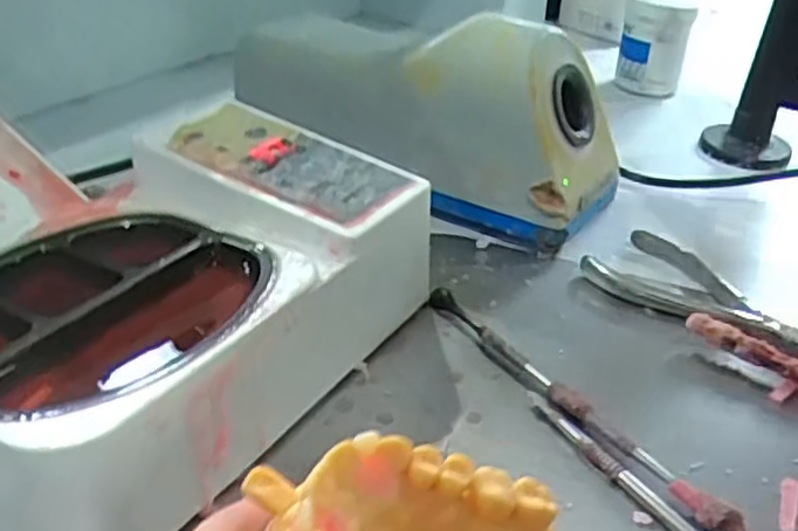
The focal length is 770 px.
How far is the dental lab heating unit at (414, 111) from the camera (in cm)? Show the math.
Edges: (237, 45), (619, 170)
Real size ≈ 22.3 cm
Size in the image = √((619 - 237)² + (170 - 45)²) = 402 px
Distance = focal length · real size / size in the image = 770 · 22.3 / 402 = 42.7 cm
